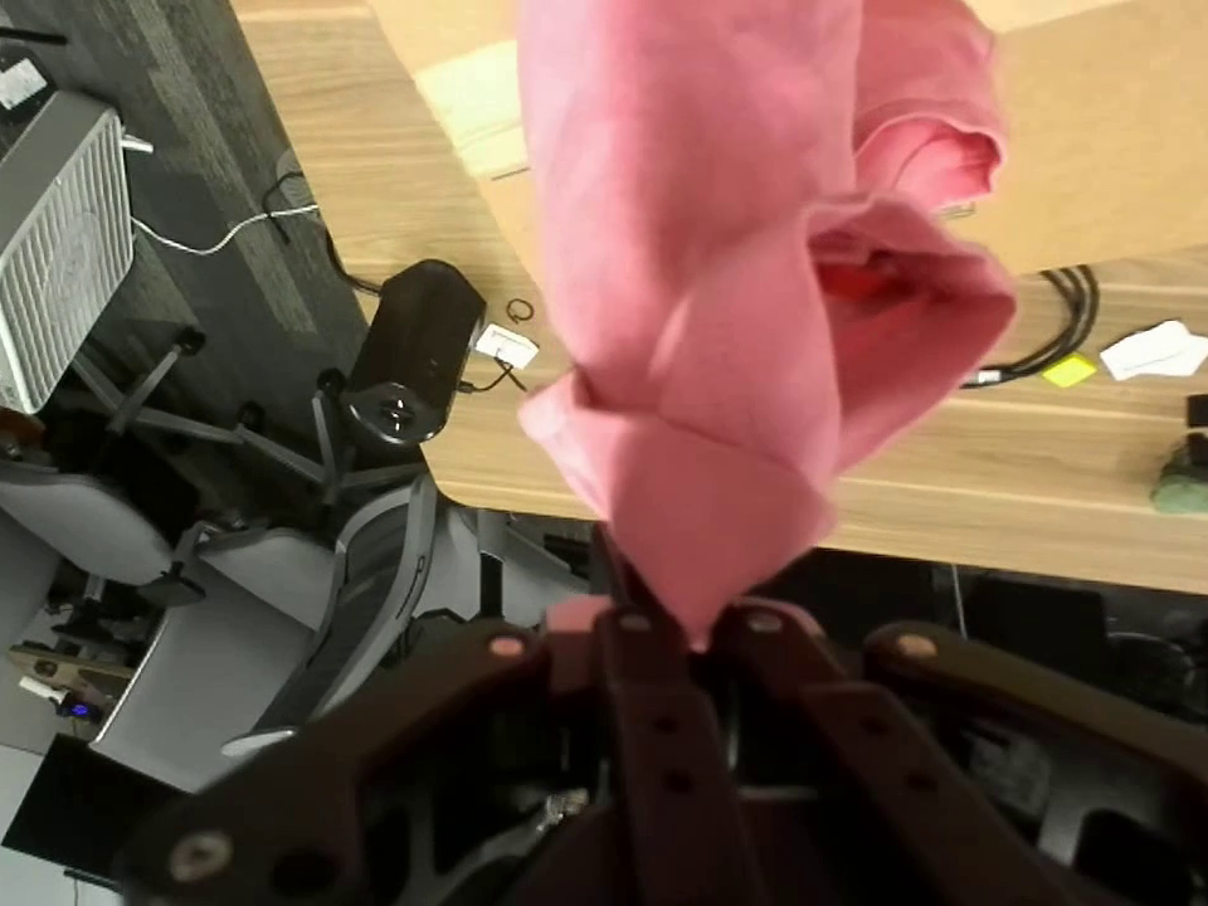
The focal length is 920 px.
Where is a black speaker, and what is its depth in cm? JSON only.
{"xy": [400, 391], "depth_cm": 90.9}
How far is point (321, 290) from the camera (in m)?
2.201
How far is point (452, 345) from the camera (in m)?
0.956
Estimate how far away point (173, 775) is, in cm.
231.8
